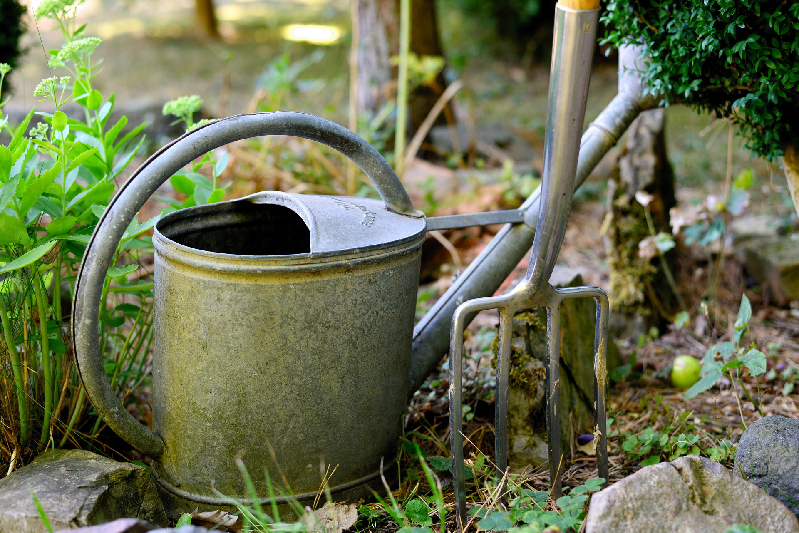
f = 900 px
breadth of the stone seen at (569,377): 9.8 cm
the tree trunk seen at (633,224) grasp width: 9.5 cm
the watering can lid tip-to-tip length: 18.9 cm
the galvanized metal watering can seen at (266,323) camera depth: 84.3 cm
